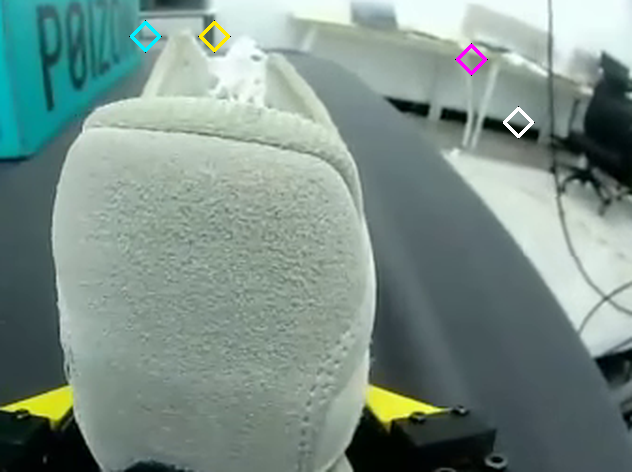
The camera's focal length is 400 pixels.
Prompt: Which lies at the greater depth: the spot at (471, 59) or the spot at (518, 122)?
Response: the spot at (518, 122)

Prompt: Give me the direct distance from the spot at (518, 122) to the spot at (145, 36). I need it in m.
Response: ~3.36 metres

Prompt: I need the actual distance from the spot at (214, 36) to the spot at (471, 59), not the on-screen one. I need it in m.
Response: ~1.99 metres

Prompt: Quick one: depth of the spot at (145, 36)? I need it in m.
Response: ~2.52 metres

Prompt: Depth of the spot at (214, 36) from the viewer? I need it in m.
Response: ~2.59 metres

